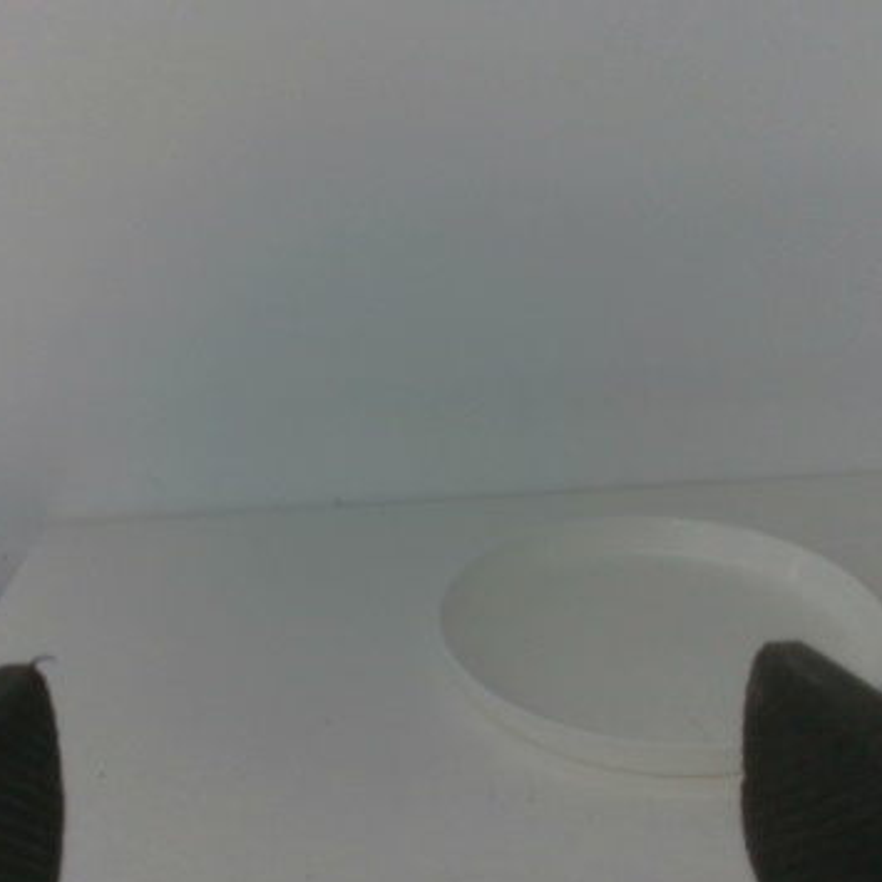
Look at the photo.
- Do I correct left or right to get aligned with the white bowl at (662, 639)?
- right
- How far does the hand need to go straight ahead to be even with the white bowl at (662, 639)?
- approximately 31.9 cm
